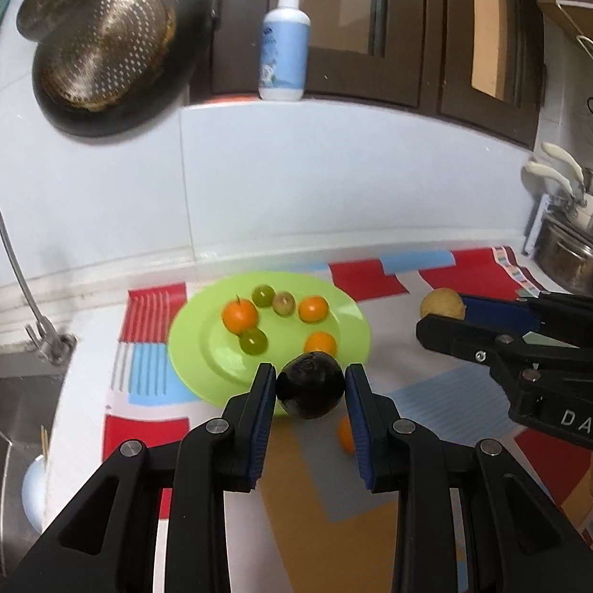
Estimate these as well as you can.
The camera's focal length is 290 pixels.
How wide is the dark plum at (310, 391), so I know how far to open the claw?
30mm.
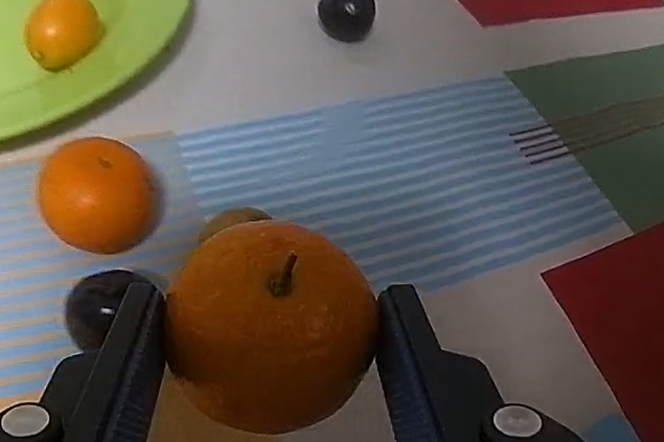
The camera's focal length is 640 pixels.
How wide is the smaller round orange tangerine at (97, 194), so I know how far to open the claw?
43mm.
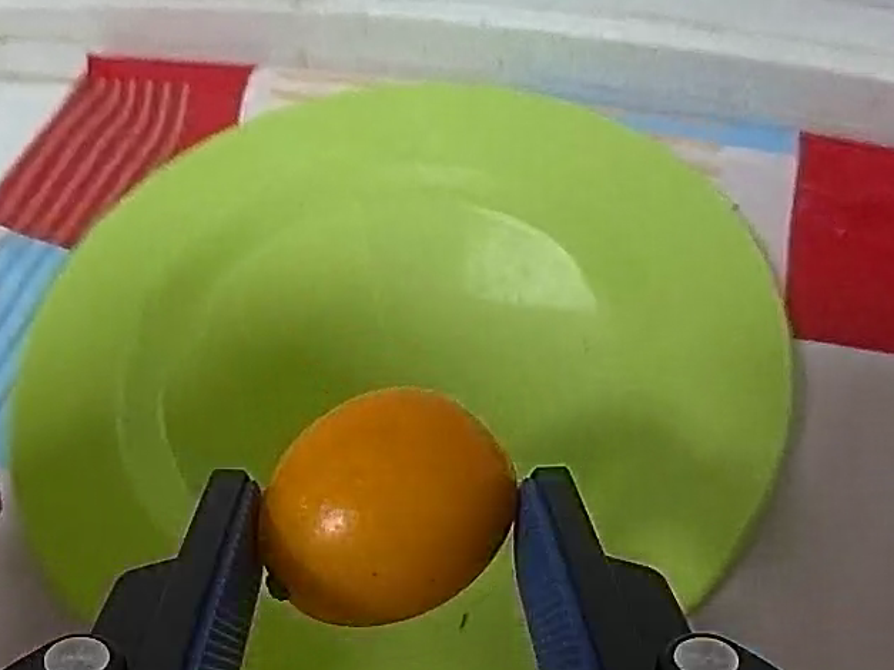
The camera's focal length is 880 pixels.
How wide is the orange at (387, 505), so I know how far to open the claw?
35mm.
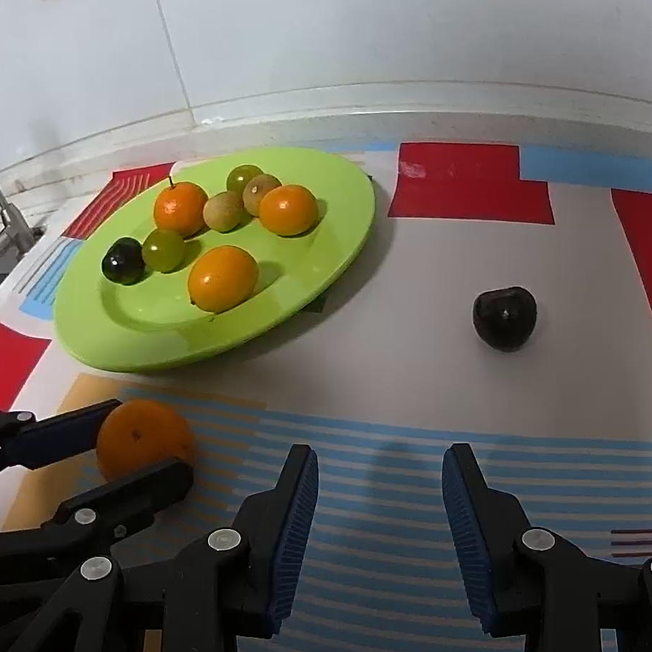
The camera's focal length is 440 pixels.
How wide is the loose dark plum at (505, 317), so I know how far to open the claw?
28mm.
